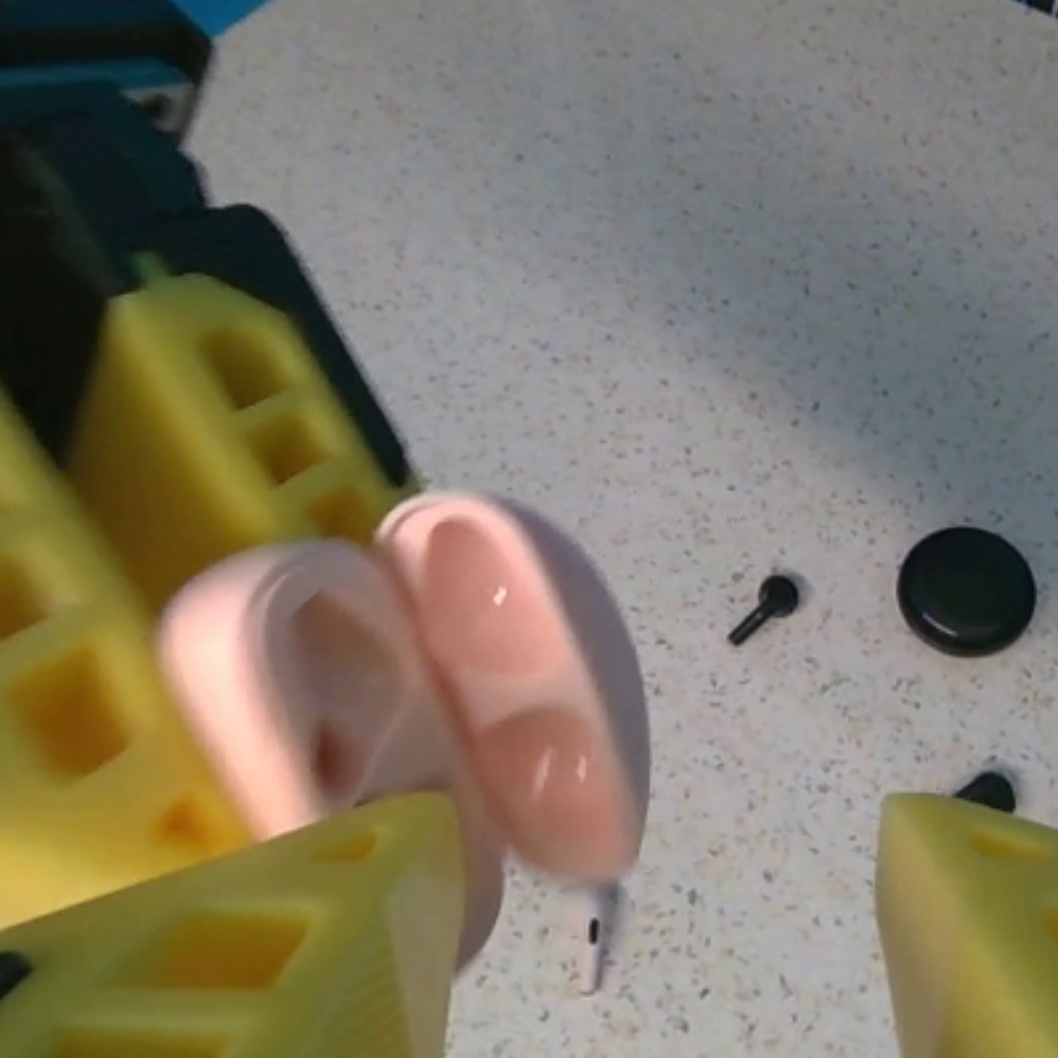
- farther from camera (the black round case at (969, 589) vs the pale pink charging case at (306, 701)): the black round case
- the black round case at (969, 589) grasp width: 0.049 m
